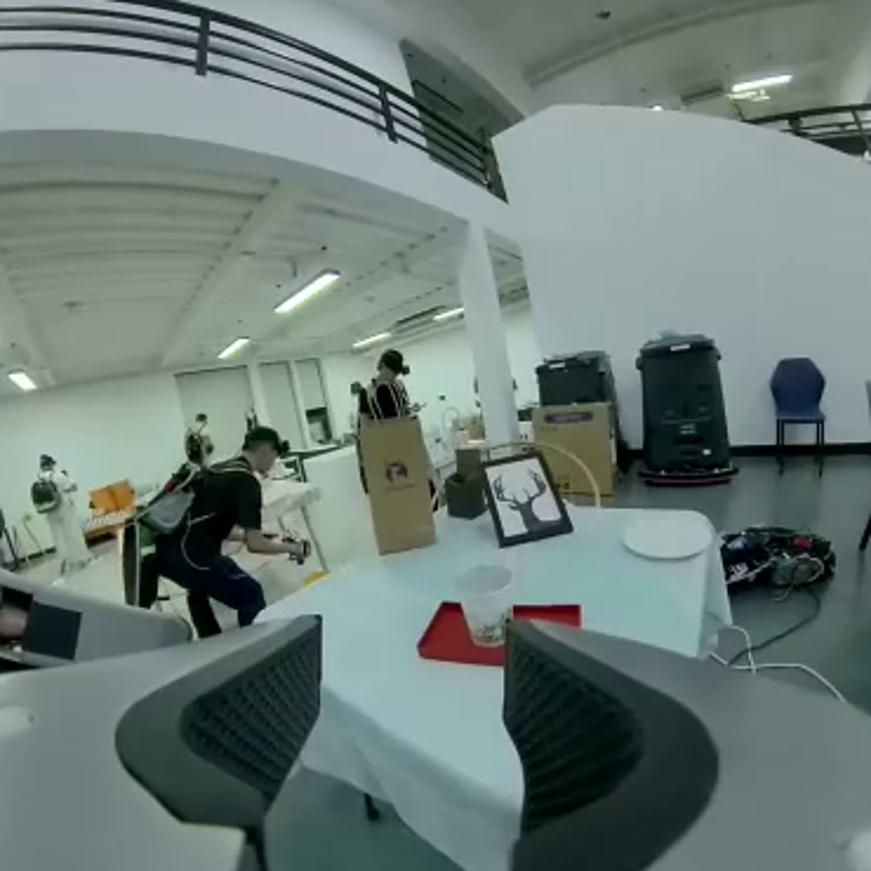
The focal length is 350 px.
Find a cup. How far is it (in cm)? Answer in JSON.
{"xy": [488, 582], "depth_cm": 43.0}
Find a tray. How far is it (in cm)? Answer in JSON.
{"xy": [446, 641], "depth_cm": 42.9}
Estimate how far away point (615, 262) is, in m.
2.614
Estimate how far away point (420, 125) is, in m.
2.555
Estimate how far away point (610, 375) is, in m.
2.708
